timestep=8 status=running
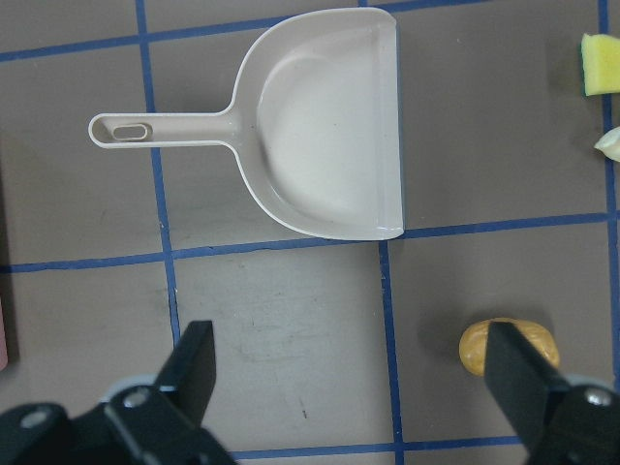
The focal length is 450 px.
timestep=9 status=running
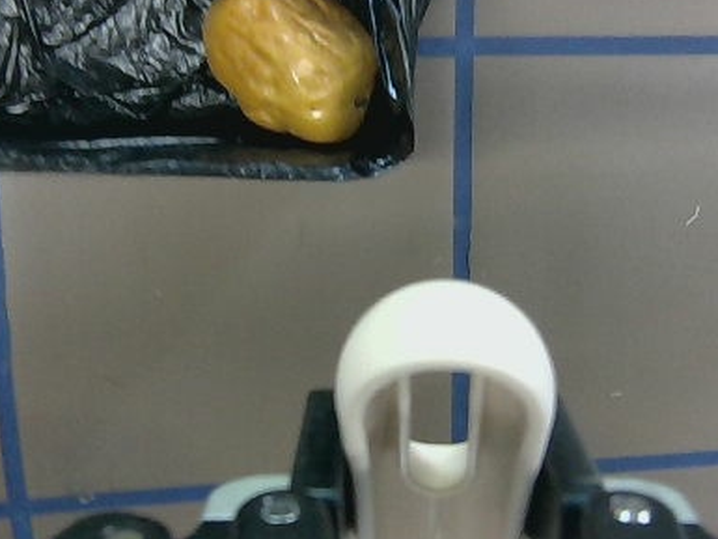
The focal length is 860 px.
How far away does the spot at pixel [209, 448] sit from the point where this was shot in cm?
45 cm
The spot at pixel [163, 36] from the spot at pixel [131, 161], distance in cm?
9 cm
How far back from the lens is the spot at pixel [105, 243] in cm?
43 cm
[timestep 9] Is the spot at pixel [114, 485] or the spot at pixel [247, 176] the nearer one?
The spot at pixel [247, 176]
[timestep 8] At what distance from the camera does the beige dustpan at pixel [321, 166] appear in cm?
50 cm
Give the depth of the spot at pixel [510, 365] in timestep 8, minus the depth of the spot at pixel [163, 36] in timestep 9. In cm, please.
-29 cm
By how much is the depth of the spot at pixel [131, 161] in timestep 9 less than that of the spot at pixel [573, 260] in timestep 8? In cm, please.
12 cm
